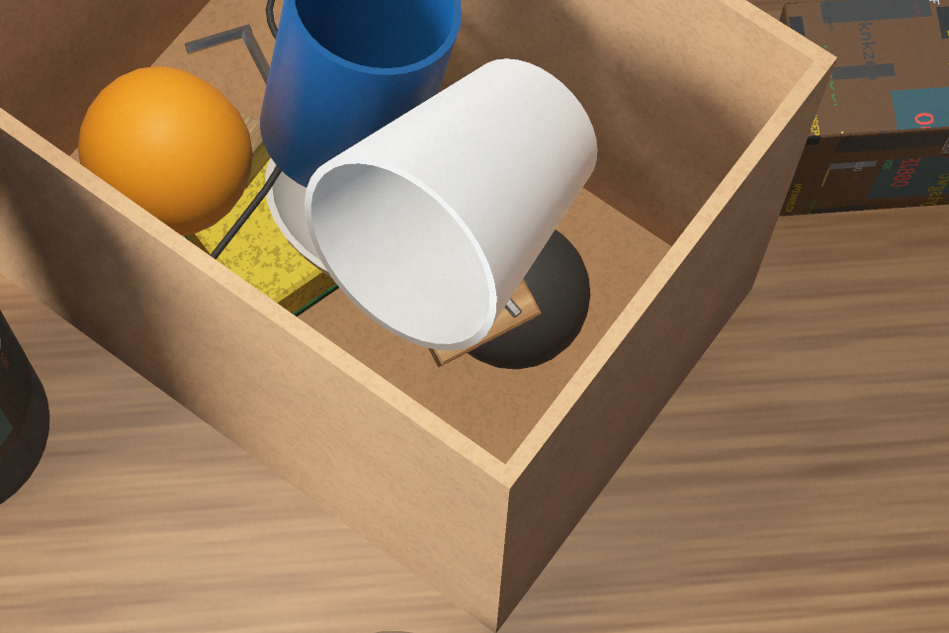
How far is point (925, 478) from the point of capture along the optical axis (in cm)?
89.5

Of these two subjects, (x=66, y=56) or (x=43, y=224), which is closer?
(x=43, y=224)

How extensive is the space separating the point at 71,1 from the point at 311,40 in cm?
15.8

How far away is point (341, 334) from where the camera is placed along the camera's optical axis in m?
0.914

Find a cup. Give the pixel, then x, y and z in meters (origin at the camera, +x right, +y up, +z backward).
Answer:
(482, 172), at (0.003, 0.050, -0.702)

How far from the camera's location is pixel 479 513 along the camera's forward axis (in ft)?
2.347

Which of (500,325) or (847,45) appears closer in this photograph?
(500,325)

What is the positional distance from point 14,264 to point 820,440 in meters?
0.367

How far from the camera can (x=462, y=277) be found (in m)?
0.761

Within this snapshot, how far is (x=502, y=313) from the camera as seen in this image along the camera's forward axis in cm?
77.8

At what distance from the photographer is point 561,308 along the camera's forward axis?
2.824 feet

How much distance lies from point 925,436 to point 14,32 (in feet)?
1.423

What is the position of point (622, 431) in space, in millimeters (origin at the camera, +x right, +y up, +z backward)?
(61, -47, -829)

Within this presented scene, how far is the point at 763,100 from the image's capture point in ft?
2.521

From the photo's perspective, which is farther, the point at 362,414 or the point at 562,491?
the point at 562,491

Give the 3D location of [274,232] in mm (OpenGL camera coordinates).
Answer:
(-89, 37, -897)

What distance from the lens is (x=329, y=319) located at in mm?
917

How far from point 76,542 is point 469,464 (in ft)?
0.906
